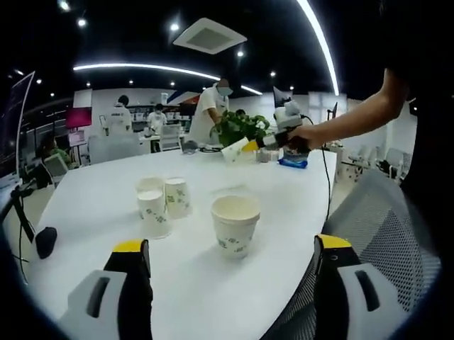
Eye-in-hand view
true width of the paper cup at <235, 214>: 2in
